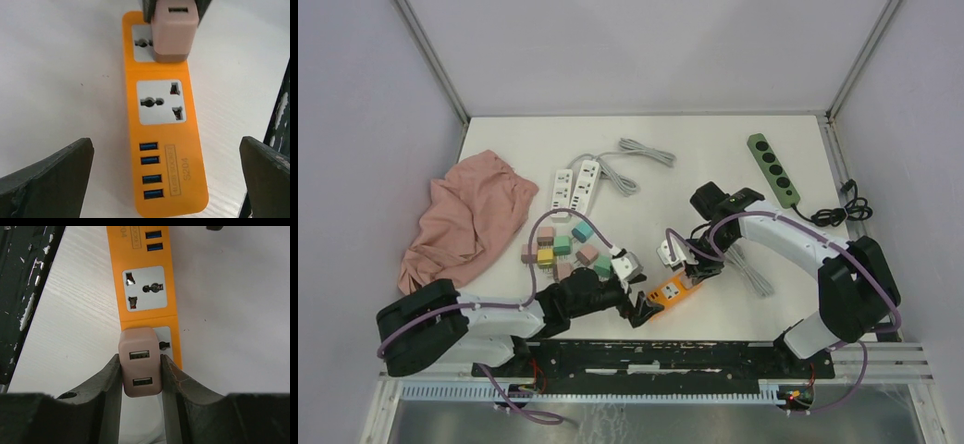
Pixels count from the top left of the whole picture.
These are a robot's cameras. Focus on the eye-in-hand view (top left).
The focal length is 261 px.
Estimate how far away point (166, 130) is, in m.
0.184
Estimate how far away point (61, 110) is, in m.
0.218
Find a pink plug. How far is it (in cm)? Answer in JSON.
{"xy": [173, 22], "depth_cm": 16.1}
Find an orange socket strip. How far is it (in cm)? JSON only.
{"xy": [166, 121], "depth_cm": 18.6}
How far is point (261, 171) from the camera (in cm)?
11.4
